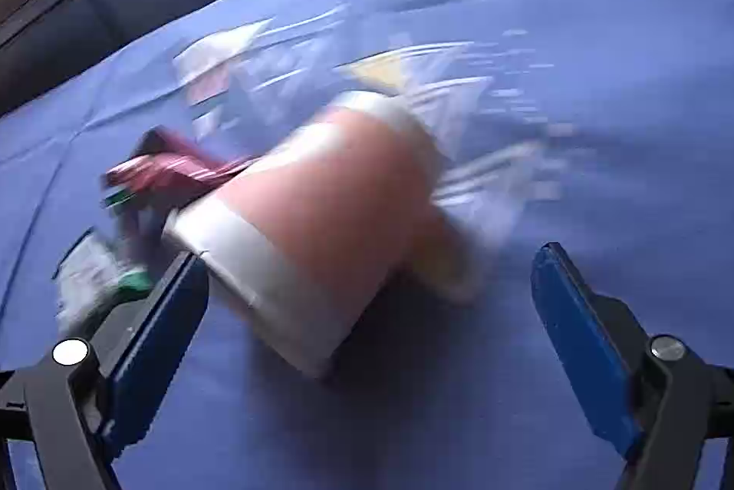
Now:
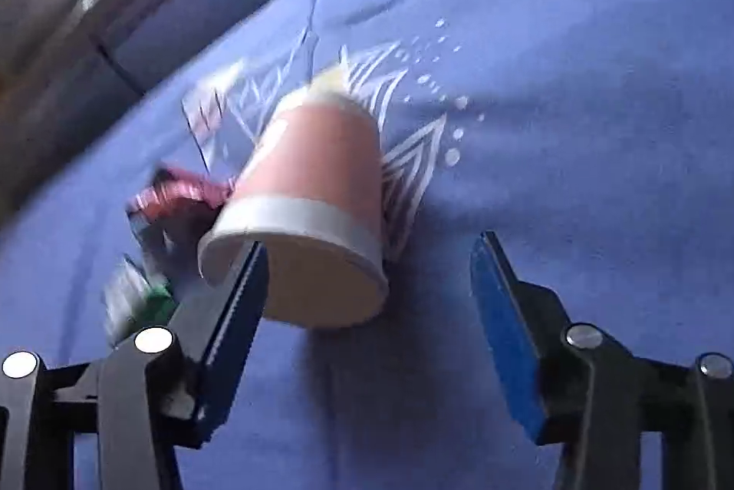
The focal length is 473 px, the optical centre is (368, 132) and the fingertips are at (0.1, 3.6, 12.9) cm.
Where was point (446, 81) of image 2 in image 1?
[533, 101]
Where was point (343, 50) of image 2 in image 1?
[394, 39]
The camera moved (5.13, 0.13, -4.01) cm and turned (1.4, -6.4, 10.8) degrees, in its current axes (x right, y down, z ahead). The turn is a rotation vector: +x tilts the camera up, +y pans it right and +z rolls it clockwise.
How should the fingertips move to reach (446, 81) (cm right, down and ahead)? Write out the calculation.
Match in image 1: (533, 101)
Lens distortion: small
Without the rotation = (533, 101) rotated by (-1.4, 6.4, -10.8) degrees = (586, 75)
Disparity in x = 586 - 446 = 140 px
Pixels from centre = 586 - 368 = 218 px
Depth = (focal length × move right - pixels from centre × move ahead) / disparity = (473 × 5.13 - 218 × (-4.01)) / 140 = (2426.49 - (-874.18)) / 140 = 3300.67 / 140 = 23.6 cm
Right of the camera = (x - centre x) × depth / focal length = (446 - 368) × 23.6 / 473 = 3.9 cm
Down from the camera = (y - centre y) × depth / focal length = (81 - 132) × 23.6 / 473 = -2.5 cm
Offset = (right, down, depth) - fingertips = (3.9, -2.5, 23.6) - (0.1, 3.6, 12.9) = (3.8, -6.1, 10.7) cm
Between the fingers? no
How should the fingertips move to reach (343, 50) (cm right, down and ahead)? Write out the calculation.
Match in image 1: (394, 39)
Lens distortion: small
Without the rotation = (394, 39) rotated by (-1.4, 6.4, -10.8) degrees = (430, 42)
Disparity in x = 430 - 343 = 87 px
Pixels from centre = 430 - 368 = 62 px
Depth = (focal length × move right - pixels from centre × move ahead) / disparity = (473 × 5.13 - 62 × (-4.01)) / 87 = (2426.49 - (-248.62)) / 87 = 2675.11 / 87 = 30.7 cm
Right of the camera = (x - centre x) × depth / focal length = (343 - 368) × 30.7 / 473 = -1.6 cm
Down from the camera = (y - centre y) × depth / focal length = (50 - 132) × 30.7 / 473 = -5.3 cm
Offset = (right, down, depth) - fingertips = (-1.6, -5.3, 30.7) - (0.1, 3.6, 12.9) = (-1.7, -8.9, 17.8) cm
Between the fingers? no
